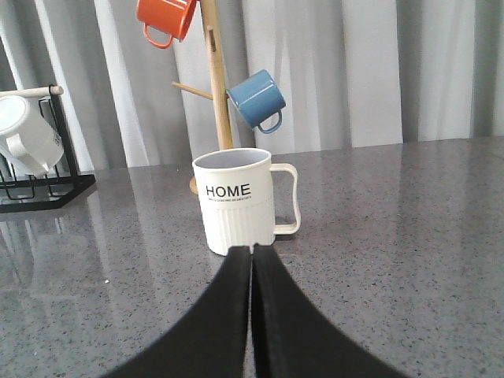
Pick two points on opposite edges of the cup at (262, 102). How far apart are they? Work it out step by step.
True size ≈ 6.7 cm
Opposite edges: (242, 116), (279, 92)
Size in pixels = sqrt((279 - 242)^2 + (116 - 92)^2) = 44 px
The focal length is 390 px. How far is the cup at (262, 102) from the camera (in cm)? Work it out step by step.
Distance = focal length * true size / size in pixels = 390 * 6.7 / 44 = 59.4 cm
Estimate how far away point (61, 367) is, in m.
0.278
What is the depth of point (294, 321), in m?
0.074
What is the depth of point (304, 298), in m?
0.084
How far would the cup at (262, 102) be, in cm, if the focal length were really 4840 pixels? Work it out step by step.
Distance = focal length * true size / size in pixels = 4840 * 6.7 / 44 = 737.0 cm
